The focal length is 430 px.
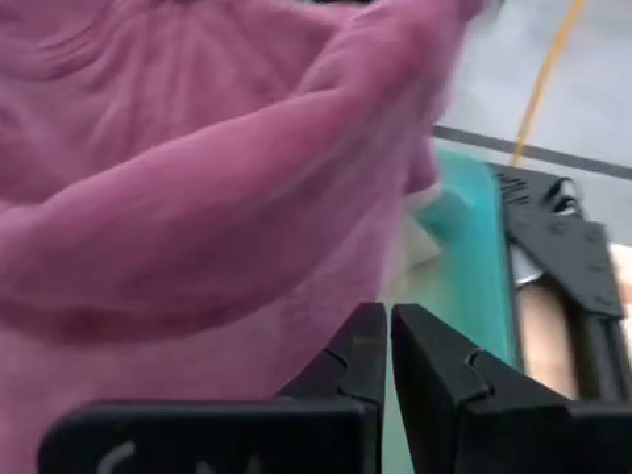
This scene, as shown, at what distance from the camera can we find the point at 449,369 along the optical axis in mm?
68

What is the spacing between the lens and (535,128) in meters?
1.764

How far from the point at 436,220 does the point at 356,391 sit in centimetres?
18.3

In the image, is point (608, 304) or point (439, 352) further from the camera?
point (608, 304)

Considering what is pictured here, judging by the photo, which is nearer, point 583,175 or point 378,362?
point 378,362

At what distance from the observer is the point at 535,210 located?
0.826 feet

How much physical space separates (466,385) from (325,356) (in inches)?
0.94

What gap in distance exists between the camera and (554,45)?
2202 millimetres

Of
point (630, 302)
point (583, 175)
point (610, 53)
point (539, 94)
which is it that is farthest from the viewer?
point (610, 53)

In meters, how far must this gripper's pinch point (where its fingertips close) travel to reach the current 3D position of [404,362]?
0.020

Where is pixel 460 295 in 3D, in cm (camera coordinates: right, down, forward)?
(7.0, 2.8, 20.3)

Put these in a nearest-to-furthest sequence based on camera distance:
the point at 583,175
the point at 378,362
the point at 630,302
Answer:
the point at 378,362, the point at 630,302, the point at 583,175

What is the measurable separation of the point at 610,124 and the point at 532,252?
6.853ft

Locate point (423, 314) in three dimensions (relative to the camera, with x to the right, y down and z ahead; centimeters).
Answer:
(2.4, 1.7, 9.4)

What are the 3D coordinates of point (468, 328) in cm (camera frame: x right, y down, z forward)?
(6.8, 4.1, 18.8)

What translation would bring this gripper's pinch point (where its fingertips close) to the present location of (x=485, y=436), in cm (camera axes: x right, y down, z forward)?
(0.3, 0.5, -5.6)

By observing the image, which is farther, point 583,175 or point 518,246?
point 583,175

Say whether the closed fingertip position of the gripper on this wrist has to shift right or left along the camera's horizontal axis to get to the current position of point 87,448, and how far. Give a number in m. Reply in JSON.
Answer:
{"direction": "left", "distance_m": 0.038}

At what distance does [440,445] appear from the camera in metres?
0.068

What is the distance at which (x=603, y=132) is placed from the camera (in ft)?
5.940

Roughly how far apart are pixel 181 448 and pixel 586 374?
213 millimetres

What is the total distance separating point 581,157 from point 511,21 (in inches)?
41.38

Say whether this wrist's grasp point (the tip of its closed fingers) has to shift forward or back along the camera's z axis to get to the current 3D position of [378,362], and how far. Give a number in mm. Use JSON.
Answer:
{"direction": "back", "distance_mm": 37}

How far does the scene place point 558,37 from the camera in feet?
7.409

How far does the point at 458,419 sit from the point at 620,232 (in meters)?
1.771

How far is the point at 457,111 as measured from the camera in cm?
177.2

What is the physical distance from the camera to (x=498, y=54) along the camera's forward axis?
2.077 meters
